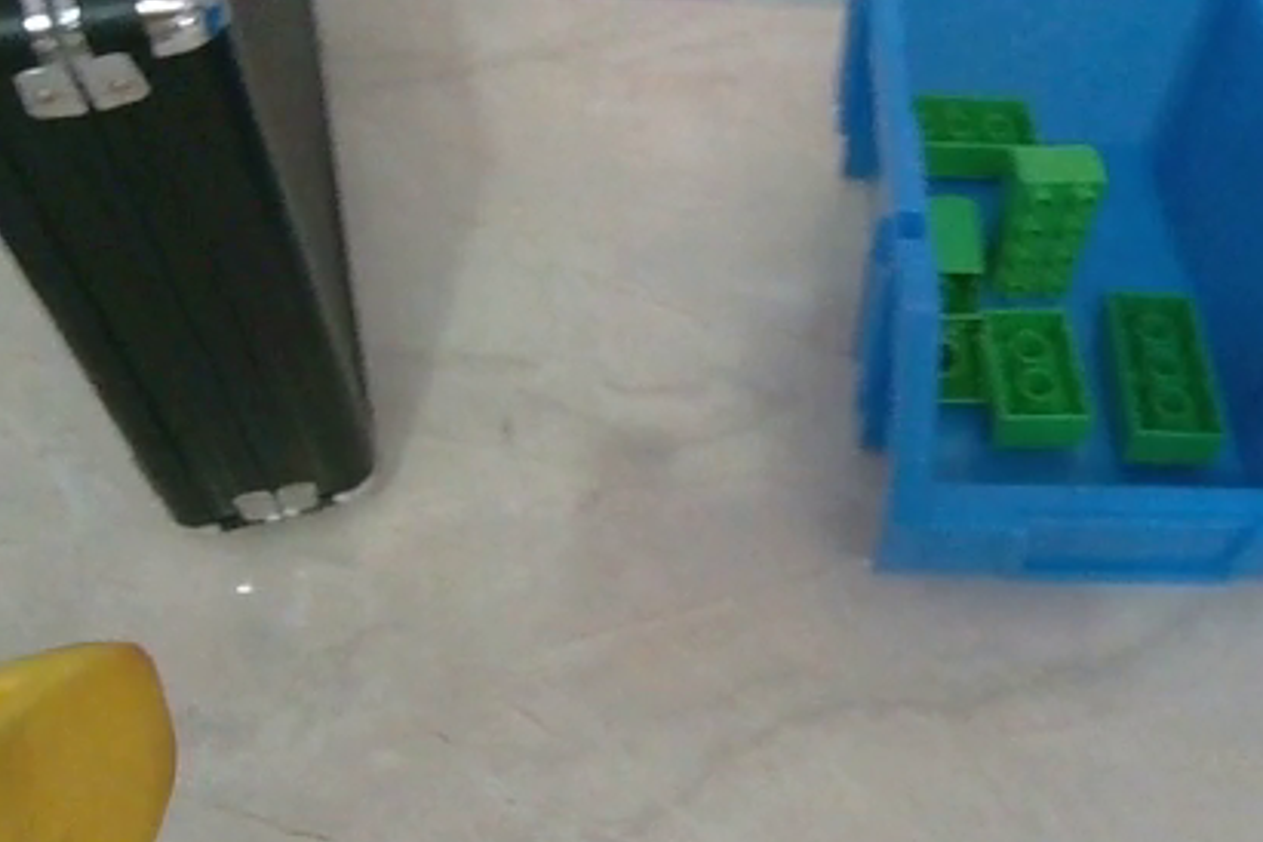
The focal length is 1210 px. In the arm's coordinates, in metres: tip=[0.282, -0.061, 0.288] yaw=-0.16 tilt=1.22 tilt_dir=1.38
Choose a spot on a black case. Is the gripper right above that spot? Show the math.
Black case: at (106, 47)
Spot straight below the gripper: below the image
Error right in the image ≈ -0.128 m
Error up in the image ≈ 0.161 m
Image right, in the arm's axes = (cos(yaw), sin(yaw)) = (cos(-0.16), sin(-0.16)) = (0.987, -0.159)
Image up, in the arm's axes = (-sin(yaw), cos(yaw)) = (0.159, 0.987)
Move = error right × image right + error up × image up = -0.128 × (0.987, -0.159) + 0.161 × (0.159, 0.987) = (-0.101, 0.179) m
Target = tip + move = (0.282, -0.061) + (-0.101, 0.179) = (0.181, 0.118) m
Distance to move = √((-0.101)² + 0.179²) = 0.206 m
Lined up (within 0.02 m)? 0.206 ≥ 0.02, so no
